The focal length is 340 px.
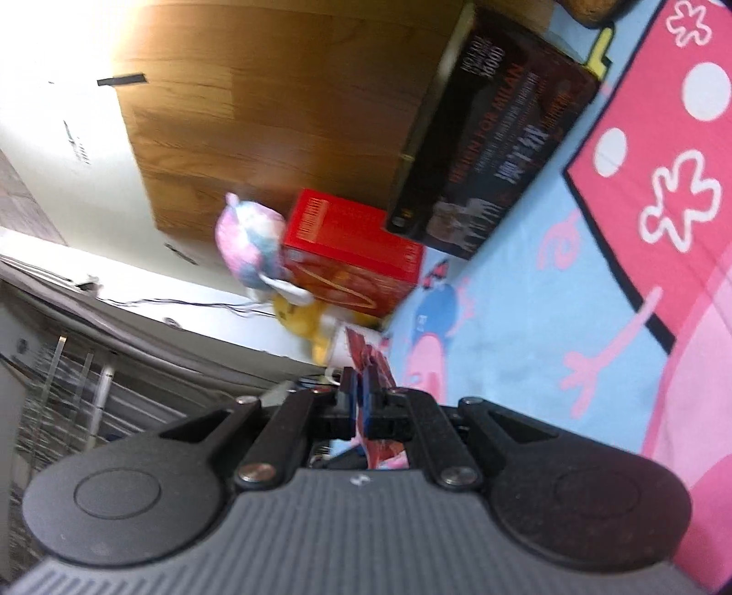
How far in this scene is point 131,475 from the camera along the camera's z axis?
0.047m

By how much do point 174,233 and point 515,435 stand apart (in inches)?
31.17

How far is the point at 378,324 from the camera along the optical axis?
0.655 metres

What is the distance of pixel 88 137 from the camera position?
45.5 centimetres

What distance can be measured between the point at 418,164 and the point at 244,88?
0.282 m

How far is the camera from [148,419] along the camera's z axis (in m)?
1.832

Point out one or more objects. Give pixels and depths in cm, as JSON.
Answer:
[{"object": "red box", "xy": [352, 246], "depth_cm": 46.2}, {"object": "black box", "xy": [494, 138], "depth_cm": 19.0}, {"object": "blanket", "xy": [526, 298], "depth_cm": 18.7}]

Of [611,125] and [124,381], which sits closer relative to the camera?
[611,125]

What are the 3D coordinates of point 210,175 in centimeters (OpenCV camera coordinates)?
(-25.9, -20.9, 53.0)

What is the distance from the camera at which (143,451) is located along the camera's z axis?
0.055 m

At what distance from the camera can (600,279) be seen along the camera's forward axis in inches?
4.95

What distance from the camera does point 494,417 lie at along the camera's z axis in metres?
0.080

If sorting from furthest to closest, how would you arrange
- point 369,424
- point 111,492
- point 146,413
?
1. point 146,413
2. point 369,424
3. point 111,492

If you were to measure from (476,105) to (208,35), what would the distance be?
1.088 feet

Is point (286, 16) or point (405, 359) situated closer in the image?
point (286, 16)

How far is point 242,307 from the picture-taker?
956 mm

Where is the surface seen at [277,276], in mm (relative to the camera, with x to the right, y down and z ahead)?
(-130, -30, 532)

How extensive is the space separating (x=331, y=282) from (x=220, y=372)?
92.9cm
